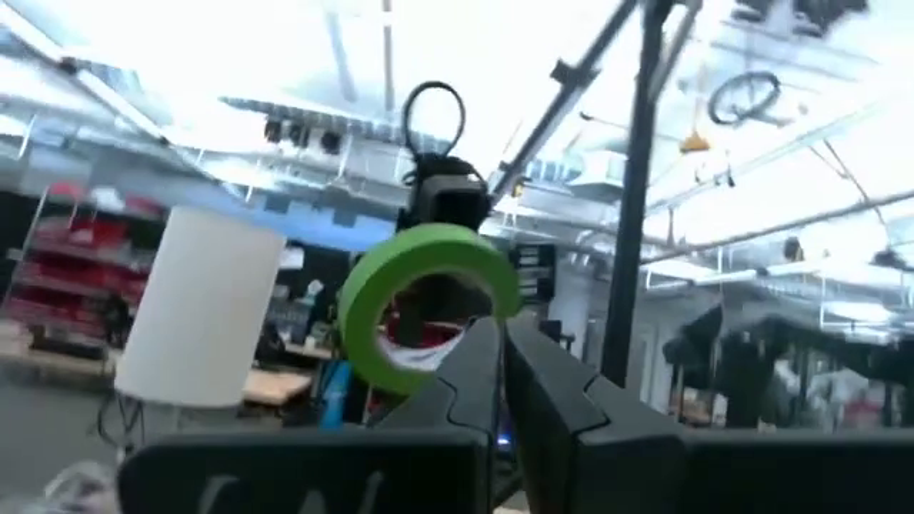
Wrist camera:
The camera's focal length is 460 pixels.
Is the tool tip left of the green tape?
no
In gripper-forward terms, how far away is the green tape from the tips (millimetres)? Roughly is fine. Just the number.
165
